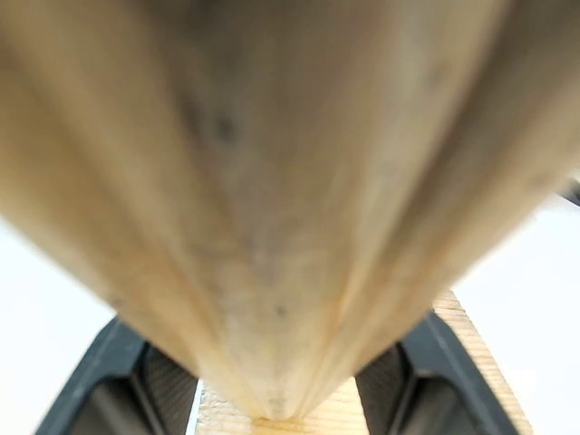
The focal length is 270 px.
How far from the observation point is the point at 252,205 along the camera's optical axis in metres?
0.04

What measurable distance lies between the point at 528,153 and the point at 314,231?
0.106ft

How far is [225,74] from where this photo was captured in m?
0.04

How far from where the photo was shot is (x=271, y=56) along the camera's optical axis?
0.125 feet

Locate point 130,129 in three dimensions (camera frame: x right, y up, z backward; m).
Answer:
(-0.021, 0.015, -0.039)

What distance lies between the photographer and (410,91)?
0.128 ft

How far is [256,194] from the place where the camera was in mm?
41

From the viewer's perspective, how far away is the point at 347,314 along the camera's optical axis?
57mm

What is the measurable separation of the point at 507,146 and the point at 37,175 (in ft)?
0.21

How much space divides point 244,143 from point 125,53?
0.02 m

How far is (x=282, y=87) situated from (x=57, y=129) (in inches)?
1.29

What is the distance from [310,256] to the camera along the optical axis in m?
0.05

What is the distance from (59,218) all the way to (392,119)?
49 mm

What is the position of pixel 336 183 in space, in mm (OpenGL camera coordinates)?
(8, 7, -40)

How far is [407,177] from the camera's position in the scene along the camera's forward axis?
0.04 meters

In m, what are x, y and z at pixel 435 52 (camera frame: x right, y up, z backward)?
(0.021, 0.025, -0.039)

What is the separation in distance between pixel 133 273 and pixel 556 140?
0.07m

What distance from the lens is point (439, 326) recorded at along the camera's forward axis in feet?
0.20
